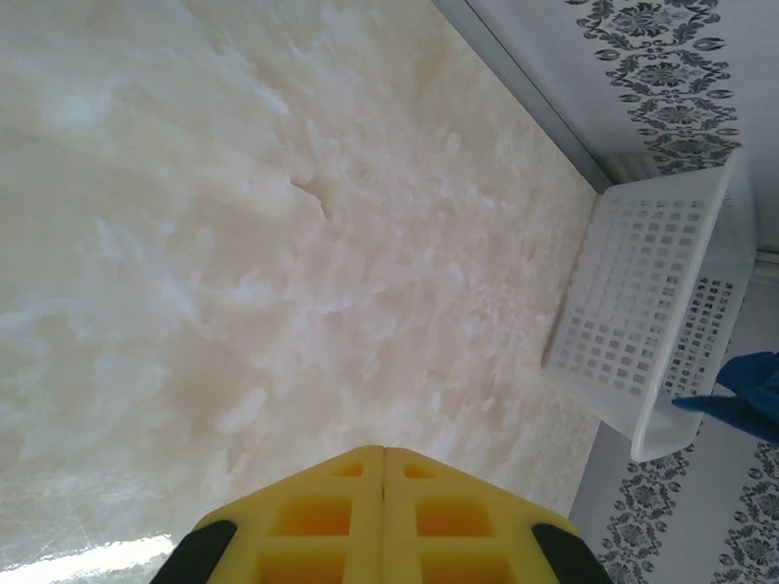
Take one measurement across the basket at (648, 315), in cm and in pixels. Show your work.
Real size ≈ 21.5 cm
Edge pixels: (611, 425), (695, 172)
Apparent size = √((695 − 611)² + (425 − 172)²) = 267 px
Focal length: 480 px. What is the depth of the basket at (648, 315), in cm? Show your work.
Depth = focal length × real size / apparent size = 480 × 21.5 / 267 = 38.7 cm
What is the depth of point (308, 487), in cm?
7.4
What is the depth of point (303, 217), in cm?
21.8
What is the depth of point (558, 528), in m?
0.064
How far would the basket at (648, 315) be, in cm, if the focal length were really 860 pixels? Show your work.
Depth = focal length × real size / apparent size = 860 × 21.5 / 267 = 69.3 cm
